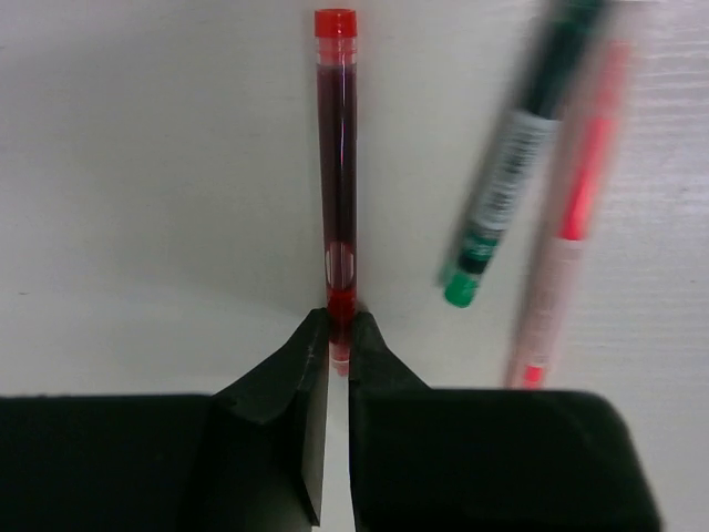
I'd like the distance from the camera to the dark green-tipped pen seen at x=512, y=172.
~111 mm.
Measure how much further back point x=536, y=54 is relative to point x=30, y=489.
~66 mm.
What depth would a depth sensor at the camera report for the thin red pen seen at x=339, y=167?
~113 mm.
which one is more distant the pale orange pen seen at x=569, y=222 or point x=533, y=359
Point x=533, y=359.
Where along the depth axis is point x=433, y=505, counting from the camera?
~29 mm.
